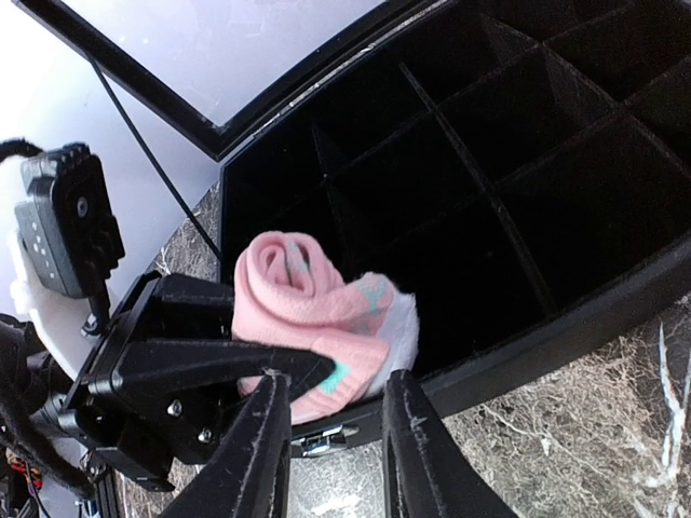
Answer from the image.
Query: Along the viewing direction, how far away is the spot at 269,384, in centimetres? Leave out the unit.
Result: 7.1
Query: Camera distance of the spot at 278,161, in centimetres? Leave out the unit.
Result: 27.9
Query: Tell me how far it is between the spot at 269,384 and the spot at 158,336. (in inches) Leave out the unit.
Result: 4.4
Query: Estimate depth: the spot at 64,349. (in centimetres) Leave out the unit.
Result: 12.6
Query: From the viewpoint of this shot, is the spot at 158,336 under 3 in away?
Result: no
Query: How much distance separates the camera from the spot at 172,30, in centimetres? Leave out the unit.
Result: 36.4
